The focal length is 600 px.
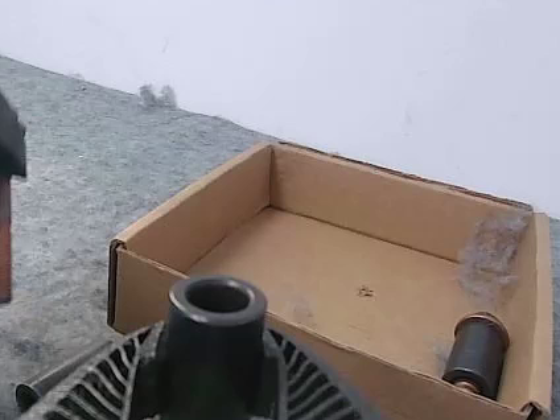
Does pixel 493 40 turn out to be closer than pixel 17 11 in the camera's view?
Yes

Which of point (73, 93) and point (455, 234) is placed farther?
point (73, 93)

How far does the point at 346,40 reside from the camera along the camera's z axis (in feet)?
1.512

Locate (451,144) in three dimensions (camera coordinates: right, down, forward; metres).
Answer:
(0.127, -0.049, 0.460)

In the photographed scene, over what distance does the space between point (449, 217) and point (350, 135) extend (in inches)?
6.10

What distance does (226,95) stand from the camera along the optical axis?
521 mm

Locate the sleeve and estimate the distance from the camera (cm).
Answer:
(205, 408), 11.3 cm

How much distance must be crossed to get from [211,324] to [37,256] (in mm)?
236

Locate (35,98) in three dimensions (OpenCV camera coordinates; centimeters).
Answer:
(-21.5, -9.8, 51.0)

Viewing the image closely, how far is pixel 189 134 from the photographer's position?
1.596ft

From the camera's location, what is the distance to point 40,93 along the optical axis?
0.526 meters

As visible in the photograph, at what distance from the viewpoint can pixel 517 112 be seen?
431 mm

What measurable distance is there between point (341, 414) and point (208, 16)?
45.4cm

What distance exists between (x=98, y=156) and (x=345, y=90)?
197 mm

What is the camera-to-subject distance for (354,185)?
371 millimetres

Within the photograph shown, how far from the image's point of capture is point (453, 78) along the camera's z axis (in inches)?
17.30

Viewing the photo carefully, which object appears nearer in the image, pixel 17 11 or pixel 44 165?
pixel 44 165

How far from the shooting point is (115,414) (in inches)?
3.70
